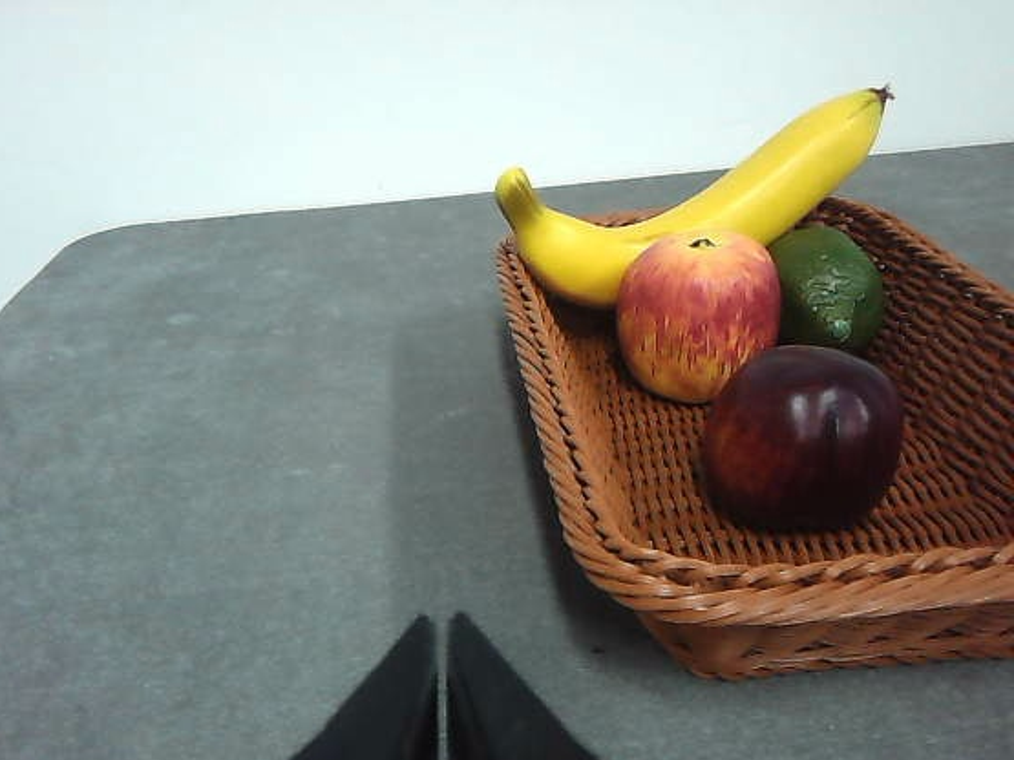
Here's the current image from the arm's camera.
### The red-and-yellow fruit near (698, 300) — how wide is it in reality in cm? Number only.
6.7

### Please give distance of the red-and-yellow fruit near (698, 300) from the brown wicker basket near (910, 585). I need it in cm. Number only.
16.5

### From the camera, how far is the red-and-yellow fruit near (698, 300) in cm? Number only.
34.0

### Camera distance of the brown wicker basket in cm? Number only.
20.4

